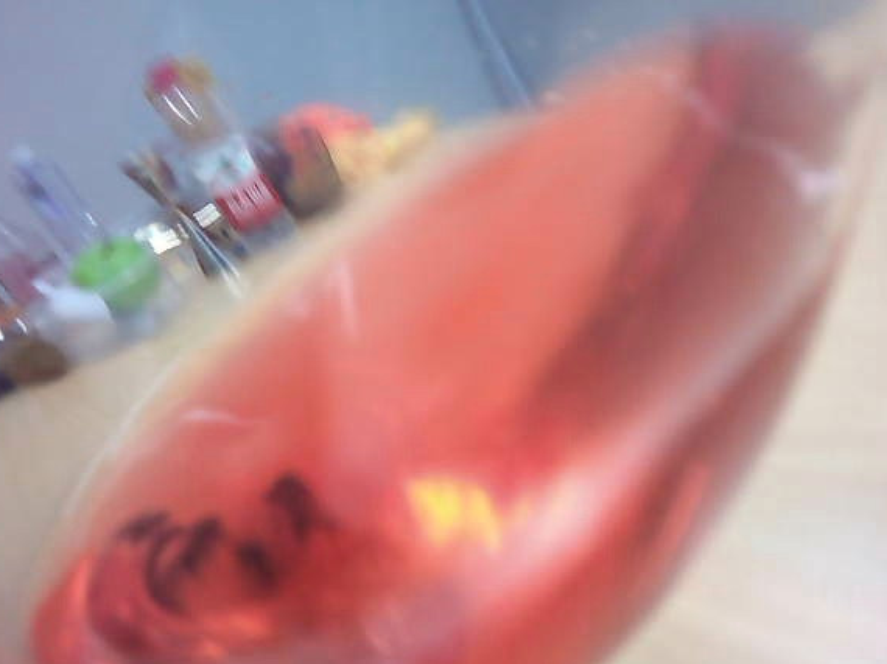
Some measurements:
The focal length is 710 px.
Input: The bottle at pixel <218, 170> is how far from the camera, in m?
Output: Estimated at 0.806m.
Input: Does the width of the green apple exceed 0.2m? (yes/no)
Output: no
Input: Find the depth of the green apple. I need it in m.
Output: Around 0.760m.
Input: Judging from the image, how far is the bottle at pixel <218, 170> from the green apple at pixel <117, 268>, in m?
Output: That's roughly 0.159m.
